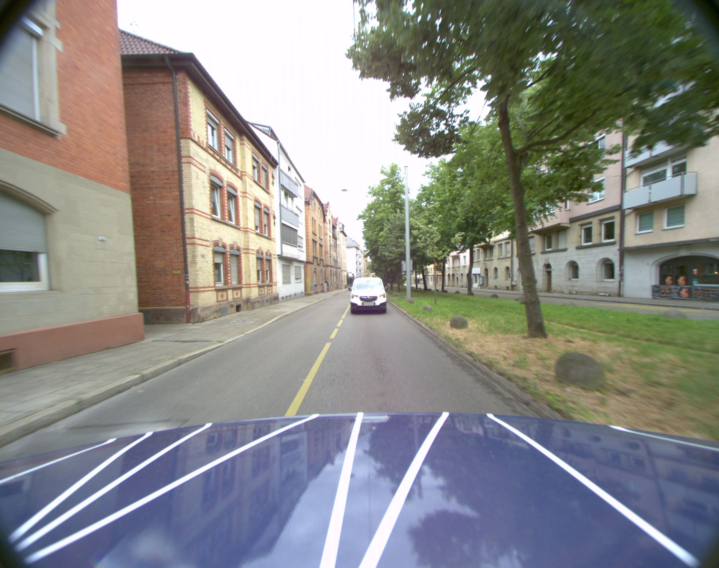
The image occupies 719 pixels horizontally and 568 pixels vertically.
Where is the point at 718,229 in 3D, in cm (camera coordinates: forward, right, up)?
(1316, 1865, 298)

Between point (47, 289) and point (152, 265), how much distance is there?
512cm

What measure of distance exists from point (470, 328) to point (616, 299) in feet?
55.9

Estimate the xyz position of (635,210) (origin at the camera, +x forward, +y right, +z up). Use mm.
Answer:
(17226, 18726, 5216)

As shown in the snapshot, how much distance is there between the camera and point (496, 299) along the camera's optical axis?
612 inches

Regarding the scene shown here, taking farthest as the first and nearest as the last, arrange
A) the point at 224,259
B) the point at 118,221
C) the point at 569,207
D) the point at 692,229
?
1. the point at 569,207
2. the point at 692,229
3. the point at 224,259
4. the point at 118,221

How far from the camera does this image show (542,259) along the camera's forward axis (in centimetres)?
2648

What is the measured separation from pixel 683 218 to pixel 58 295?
89.0ft

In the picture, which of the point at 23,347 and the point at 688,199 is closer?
the point at 23,347

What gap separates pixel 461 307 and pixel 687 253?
1443 centimetres

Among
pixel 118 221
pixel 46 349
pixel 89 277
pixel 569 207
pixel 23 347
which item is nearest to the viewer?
pixel 23 347

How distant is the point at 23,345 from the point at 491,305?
1465 cm

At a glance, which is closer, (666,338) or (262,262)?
(666,338)

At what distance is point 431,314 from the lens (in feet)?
33.3

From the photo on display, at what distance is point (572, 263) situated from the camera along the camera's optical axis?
22.9 metres

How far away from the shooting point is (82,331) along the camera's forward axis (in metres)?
5.66

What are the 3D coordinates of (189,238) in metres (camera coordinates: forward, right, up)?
(9.93, -6.76, 1.88)

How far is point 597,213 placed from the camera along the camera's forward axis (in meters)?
19.8

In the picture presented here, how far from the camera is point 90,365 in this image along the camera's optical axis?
5.30 meters

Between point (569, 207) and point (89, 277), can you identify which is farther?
point (569, 207)

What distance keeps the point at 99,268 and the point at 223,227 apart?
6.30 meters

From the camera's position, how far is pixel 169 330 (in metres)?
9.54

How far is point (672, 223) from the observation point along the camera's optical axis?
15.2 metres
